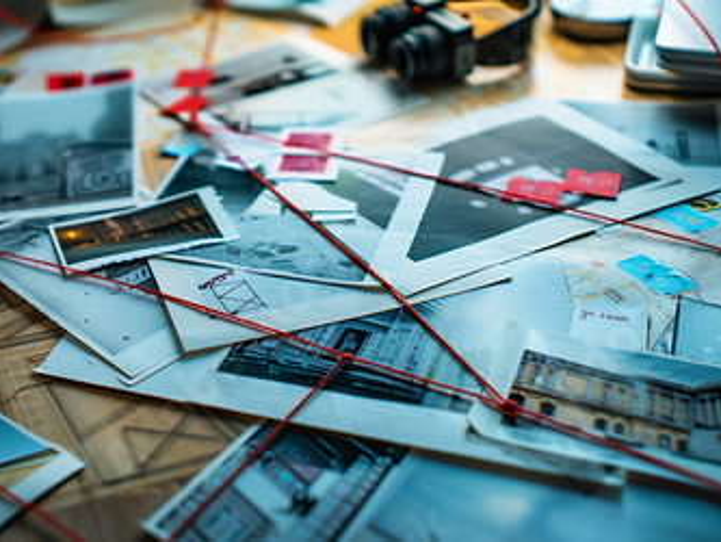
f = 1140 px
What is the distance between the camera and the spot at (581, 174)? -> roughly 57.8 cm
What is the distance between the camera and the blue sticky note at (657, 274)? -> roughly 51.2 cm
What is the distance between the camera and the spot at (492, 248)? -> roughly 53.9 cm
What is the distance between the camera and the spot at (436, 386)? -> roughly 47.4 cm
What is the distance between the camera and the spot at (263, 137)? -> roughly 64.3 cm
